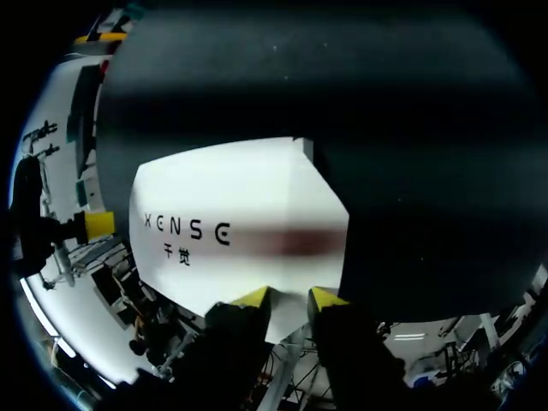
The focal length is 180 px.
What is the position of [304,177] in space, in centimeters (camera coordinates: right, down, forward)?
(1.1, -2.7, 11.1)

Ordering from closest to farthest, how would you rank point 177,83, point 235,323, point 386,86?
point 235,323 → point 386,86 → point 177,83

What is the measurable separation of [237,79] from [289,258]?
16.9 cm

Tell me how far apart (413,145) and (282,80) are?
0.12 m

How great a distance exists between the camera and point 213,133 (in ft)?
0.52

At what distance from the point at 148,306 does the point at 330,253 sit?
2.89 metres

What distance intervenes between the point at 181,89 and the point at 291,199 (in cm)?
20.1

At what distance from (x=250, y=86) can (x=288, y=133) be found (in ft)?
0.20

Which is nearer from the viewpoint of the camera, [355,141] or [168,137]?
[355,141]

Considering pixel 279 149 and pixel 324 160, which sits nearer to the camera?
pixel 279 149

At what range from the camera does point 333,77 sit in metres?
0.10

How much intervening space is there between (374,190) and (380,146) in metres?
0.04

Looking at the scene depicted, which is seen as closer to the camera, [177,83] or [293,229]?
[293,229]

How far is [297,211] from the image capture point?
0.12 m

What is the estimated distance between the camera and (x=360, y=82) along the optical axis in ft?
0.33

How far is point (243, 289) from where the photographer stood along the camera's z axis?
5.89 inches

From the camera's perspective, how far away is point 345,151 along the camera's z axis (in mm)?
126

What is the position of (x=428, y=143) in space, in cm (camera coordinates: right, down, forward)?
(11.1, -6.0, 9.8)

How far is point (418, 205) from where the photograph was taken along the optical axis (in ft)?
0.39

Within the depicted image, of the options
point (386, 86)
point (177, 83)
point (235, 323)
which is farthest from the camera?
point (177, 83)

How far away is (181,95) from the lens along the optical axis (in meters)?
0.15

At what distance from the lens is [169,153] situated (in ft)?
0.61

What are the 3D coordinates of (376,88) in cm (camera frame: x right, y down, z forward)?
(6.9, -10.1, 9.7)
